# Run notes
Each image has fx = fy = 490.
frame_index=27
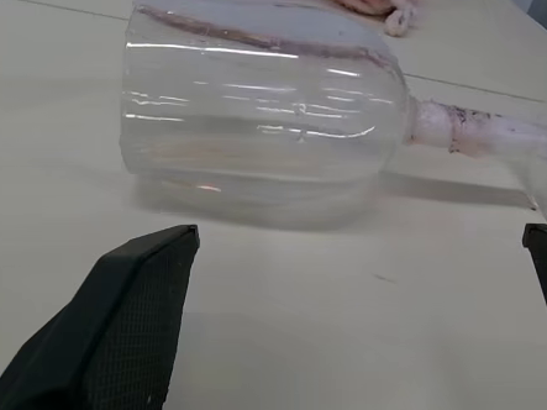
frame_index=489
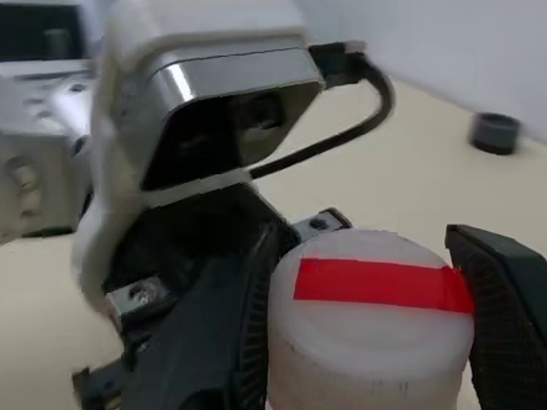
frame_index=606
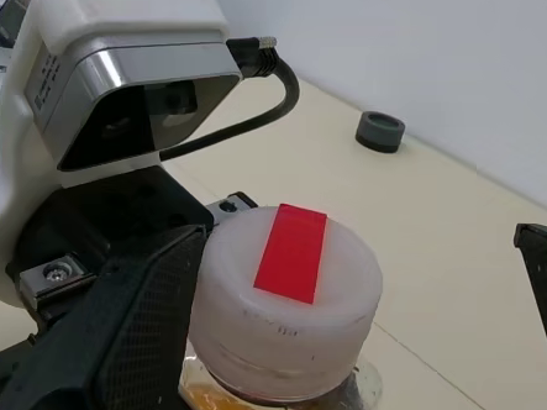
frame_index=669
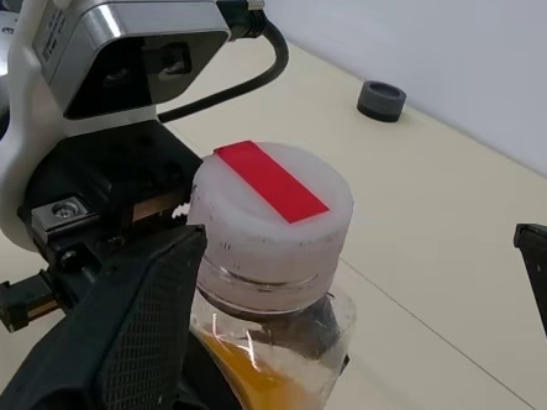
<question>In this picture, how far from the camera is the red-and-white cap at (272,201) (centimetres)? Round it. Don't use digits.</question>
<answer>thirteen centimetres</answer>
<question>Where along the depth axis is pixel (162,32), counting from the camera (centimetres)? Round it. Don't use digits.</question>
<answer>twelve centimetres</answer>
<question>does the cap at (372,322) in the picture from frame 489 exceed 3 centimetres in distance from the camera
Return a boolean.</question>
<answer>true</answer>
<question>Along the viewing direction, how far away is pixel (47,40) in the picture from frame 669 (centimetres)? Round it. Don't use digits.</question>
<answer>thirteen centimetres</answer>
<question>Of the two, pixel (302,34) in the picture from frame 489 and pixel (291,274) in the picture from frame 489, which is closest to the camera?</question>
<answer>pixel (291,274) in the picture from frame 489</answer>
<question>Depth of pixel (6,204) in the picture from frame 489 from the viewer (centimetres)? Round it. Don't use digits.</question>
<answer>eighteen centimetres</answer>
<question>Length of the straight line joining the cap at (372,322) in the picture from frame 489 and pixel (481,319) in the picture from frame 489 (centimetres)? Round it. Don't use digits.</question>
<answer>two centimetres</answer>
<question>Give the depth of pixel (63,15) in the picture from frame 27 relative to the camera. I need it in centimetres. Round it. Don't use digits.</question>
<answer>twenty-nine centimetres</answer>
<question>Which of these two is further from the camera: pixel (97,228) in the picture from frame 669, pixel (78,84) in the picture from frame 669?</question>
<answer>pixel (97,228) in the picture from frame 669</answer>
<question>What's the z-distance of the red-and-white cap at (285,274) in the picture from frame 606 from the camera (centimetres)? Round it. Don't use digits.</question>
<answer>ten centimetres</answer>
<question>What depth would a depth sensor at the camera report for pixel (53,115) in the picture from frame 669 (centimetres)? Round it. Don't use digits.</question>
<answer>fifteen centimetres</answer>
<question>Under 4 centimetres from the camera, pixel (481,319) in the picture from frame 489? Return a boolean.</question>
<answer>false</answer>
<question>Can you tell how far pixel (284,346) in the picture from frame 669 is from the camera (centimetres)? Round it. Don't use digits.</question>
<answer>thirteen centimetres</answer>
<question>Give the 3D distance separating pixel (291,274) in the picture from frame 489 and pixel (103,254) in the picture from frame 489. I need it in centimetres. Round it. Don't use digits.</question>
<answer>eight centimetres</answer>
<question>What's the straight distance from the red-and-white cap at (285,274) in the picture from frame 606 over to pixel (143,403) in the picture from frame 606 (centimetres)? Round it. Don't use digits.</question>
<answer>four centimetres</answer>
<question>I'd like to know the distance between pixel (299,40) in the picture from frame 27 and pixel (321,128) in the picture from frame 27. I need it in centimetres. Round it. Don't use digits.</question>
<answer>three centimetres</answer>
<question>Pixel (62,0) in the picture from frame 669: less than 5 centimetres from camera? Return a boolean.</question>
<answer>false</answer>
